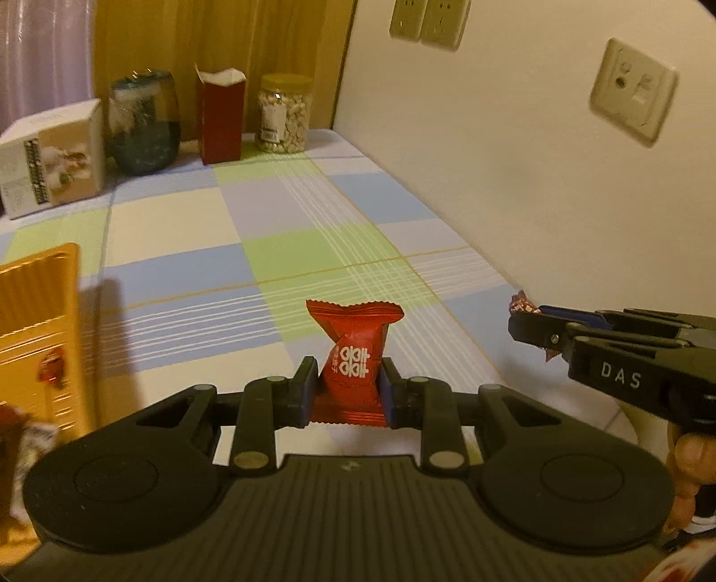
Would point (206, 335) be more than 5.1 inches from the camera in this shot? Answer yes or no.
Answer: yes
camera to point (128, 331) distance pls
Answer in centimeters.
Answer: 26 centimeters
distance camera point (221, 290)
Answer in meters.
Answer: 0.31 meters
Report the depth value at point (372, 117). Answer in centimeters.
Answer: 58 centimeters
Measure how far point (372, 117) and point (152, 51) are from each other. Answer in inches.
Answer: 17 inches
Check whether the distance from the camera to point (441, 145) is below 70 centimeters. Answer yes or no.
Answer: yes
